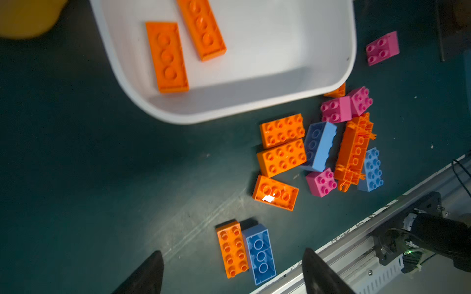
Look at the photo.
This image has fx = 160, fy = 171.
In image pixel coordinates, with x growing rightward, does the blue lego @ [368, 184] have a larger x value than the blue brick @ [257, 246]?

Yes

Which side should I shove the pink lego @ [383, 48] from, left or right, so it slides out of the frame across the more distant side edge?

Right

Which half of the photo should I crop off to keep the pink lego @ [383, 48], right or left?

Left

Would a small leftward step of the gripper, as seen by the wrist camera, shrink its side-to-side gap to the blue lego @ [368, 184]?

No

